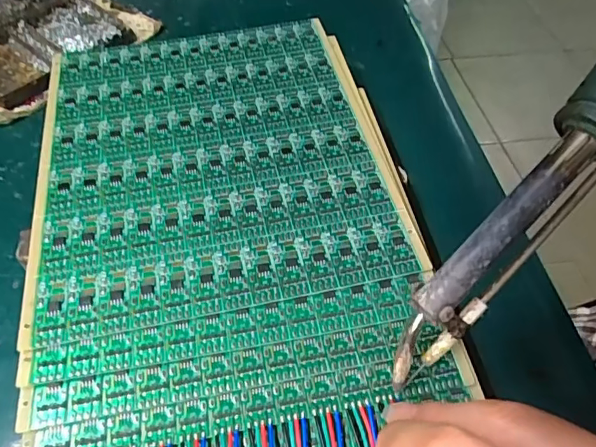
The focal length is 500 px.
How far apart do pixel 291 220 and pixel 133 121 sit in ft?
0.35

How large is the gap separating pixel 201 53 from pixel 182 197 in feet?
0.37

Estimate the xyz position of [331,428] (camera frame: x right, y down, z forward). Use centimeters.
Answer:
(1.2, 7.4, 18.3)

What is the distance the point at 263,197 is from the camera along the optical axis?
0.23 m

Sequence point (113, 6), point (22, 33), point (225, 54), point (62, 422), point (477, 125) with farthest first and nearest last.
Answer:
point (477, 125) > point (113, 6) > point (22, 33) > point (225, 54) > point (62, 422)

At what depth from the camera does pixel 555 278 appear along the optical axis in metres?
1.16

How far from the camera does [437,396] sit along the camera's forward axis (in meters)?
0.19

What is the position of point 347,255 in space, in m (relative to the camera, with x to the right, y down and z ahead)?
(0.021, 0.013, 0.214)

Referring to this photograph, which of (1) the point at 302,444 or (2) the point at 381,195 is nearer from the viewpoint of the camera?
(1) the point at 302,444

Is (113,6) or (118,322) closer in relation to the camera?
(118,322)

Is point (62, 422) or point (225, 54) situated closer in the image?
point (62, 422)

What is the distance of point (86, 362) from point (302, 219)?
0.341 ft

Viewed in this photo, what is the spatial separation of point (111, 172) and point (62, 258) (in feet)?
0.17

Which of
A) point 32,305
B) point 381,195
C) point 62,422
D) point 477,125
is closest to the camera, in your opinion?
point 62,422

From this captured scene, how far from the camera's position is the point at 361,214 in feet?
0.75

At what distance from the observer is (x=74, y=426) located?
17.7 centimetres

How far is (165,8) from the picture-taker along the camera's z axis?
1.386 feet

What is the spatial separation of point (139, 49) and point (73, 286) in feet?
0.55

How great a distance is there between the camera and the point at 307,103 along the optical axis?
273 millimetres

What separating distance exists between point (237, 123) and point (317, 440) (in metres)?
0.16

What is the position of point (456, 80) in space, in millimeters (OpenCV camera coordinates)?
(506, -457, 1589)

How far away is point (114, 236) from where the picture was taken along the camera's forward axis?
0.22m

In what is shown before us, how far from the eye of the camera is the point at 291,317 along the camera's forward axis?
0.20 m
